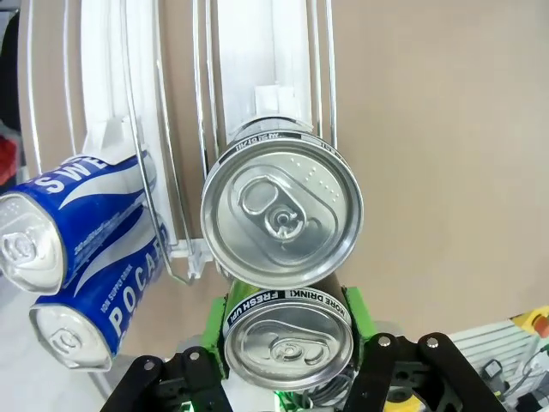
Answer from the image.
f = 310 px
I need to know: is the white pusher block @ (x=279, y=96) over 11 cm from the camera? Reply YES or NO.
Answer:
YES
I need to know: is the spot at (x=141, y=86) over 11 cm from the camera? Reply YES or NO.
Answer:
YES
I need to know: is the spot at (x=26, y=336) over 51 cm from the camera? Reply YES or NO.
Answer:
YES
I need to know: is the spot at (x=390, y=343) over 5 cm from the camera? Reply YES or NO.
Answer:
YES
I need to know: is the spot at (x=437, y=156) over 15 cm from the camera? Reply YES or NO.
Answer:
YES
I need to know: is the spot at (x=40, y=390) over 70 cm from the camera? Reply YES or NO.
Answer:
YES
